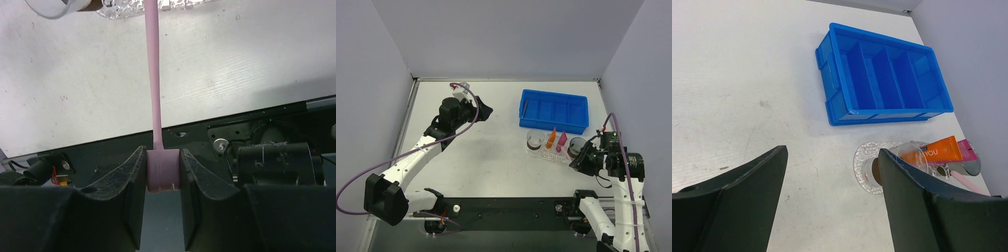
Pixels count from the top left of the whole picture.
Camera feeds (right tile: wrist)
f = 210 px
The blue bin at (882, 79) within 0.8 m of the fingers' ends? yes
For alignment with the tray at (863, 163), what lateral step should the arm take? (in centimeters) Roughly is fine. For the tray at (863, 163): 6 cm right.
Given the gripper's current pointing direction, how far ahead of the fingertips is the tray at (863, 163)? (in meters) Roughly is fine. Around 0.15 m forward.
